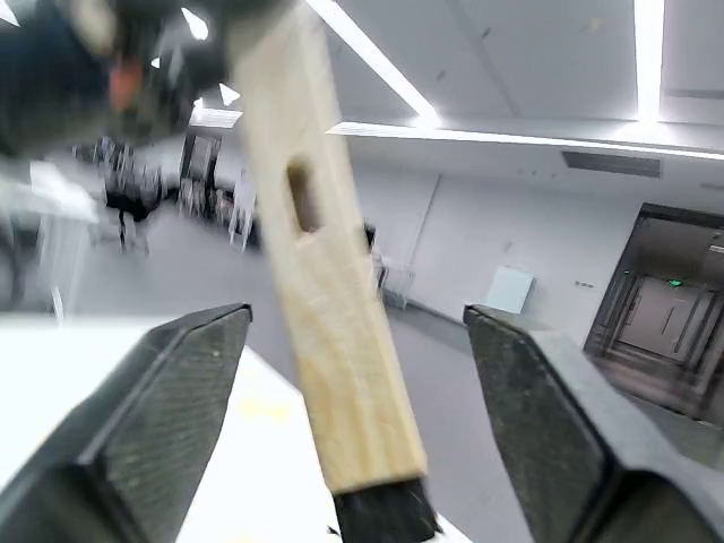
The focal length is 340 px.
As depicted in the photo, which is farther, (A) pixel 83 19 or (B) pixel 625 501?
(A) pixel 83 19

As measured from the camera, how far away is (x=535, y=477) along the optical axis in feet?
0.228

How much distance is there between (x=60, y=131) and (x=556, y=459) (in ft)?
0.766

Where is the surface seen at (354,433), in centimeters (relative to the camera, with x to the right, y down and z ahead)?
(-0.2, 4.6, 11.1)

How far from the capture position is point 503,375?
0.260ft

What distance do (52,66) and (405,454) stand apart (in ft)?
0.696

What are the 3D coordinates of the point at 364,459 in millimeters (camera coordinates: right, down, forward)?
(2, 54, 109)

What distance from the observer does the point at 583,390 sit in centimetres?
6.2

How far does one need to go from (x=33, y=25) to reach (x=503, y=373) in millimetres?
221

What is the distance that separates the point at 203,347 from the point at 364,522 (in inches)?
2.97

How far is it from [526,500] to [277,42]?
0.510 feet

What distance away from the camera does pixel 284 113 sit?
11.9 cm

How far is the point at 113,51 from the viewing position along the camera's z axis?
14.0 cm

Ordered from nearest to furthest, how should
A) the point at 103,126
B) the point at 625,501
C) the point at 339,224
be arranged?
the point at 625,501, the point at 339,224, the point at 103,126

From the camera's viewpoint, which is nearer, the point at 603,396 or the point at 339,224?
the point at 603,396

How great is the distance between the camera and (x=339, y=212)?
4.63 inches

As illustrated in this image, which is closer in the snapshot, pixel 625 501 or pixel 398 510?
pixel 625 501

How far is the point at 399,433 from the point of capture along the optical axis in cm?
11.0

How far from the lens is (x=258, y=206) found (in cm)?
12.1

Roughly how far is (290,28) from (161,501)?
0.144 metres

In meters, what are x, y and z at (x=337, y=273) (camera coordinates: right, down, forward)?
(-0.008, -0.006, 0.117)

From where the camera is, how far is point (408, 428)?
11.1 cm

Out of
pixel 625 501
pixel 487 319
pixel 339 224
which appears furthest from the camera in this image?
pixel 339 224
